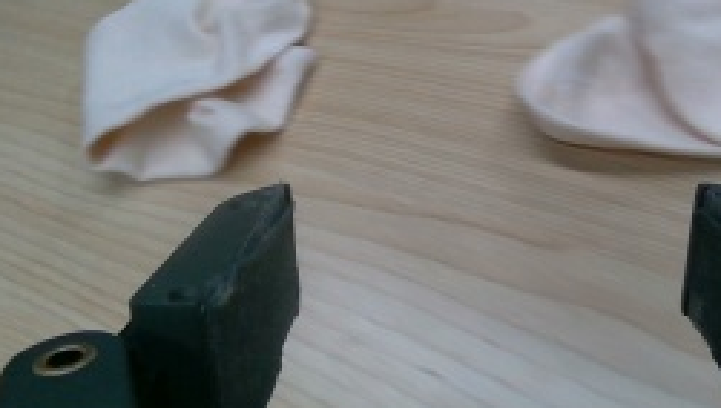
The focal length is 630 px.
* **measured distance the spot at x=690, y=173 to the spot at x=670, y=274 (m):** 0.036
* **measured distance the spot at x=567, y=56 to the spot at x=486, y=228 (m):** 0.066
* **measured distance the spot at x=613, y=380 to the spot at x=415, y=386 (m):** 0.050
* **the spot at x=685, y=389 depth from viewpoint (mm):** 141
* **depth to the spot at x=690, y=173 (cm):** 17.4
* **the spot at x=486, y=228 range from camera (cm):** 18.4
